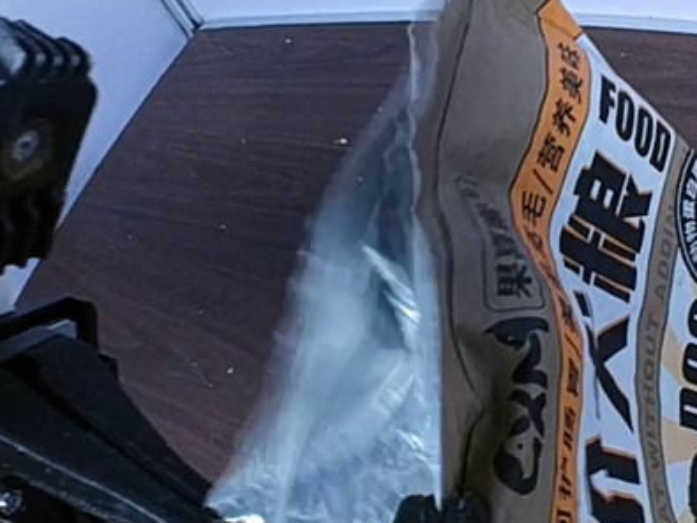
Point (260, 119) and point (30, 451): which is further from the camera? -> Point (260, 119).
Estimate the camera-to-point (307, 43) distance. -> 68.3 cm.
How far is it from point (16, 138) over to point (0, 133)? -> 0.5 cm.
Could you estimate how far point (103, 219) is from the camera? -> 67.4 cm.
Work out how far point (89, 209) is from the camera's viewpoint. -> 69.9 cm.
